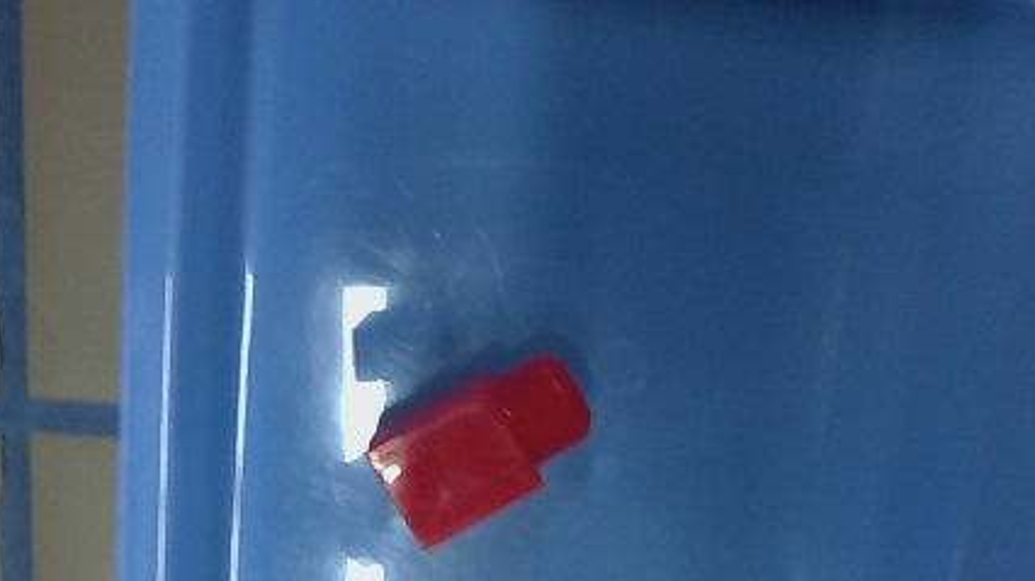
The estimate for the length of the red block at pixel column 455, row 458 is 5.7 cm.
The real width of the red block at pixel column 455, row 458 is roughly 3.4 cm.
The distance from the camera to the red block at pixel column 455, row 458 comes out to 29.2 cm.
